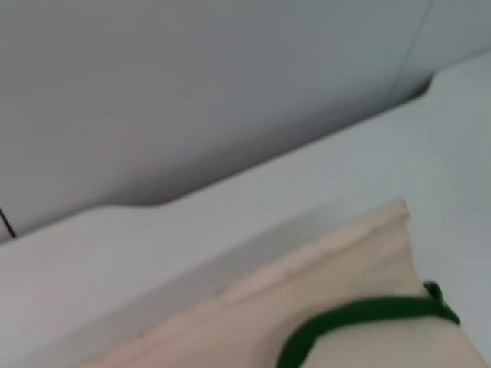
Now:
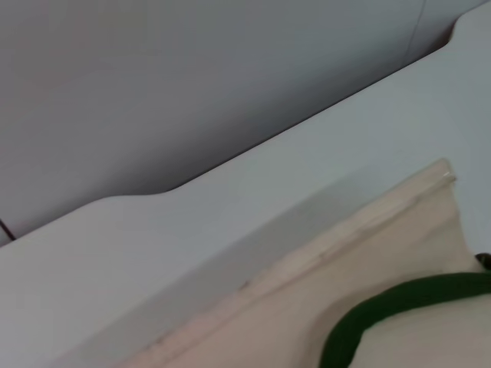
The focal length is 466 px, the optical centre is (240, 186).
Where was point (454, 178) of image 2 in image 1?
[408, 215]
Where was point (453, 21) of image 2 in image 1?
[430, 76]
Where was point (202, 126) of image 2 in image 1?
[197, 148]
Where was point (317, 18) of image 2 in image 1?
[306, 65]
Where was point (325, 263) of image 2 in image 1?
[290, 277]
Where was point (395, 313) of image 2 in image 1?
[346, 325]
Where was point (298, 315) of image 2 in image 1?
[262, 320]
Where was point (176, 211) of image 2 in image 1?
[167, 222]
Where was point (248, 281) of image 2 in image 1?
[222, 286]
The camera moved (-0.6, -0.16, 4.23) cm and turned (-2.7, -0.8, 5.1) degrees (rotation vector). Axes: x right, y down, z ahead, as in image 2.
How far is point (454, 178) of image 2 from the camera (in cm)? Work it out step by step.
Match in image 1: (408, 215)
Lens distortion: small
With the camera's turn undone = (408, 215) rotated by (2.7, 0.8, -5.1) degrees = (416, 178)
Disparity in x = 416 − 454 = -38 px
Pixels from centre = 416 − 240 = 176 px
Depth = (focal length × move right − pixels from centre × move ahead) / disparity = (466 × (-0.6) − 176 × 4.23) / (-38) = (-279.6 − 744.48) / (-38) = -1024.08 / (-38) = 26.9 cm
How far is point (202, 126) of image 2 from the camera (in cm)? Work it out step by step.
Match in image 1: (197, 148)
Lens distortion: small
With the camera's turn undone = (197, 148) rotated by (2.7, 0.8, -5.1) degrees = (199, 130)
Disparity in y = 130 − 126 = 4 px, too small to triangulate
Depth by eye ≈ 36.4 cm
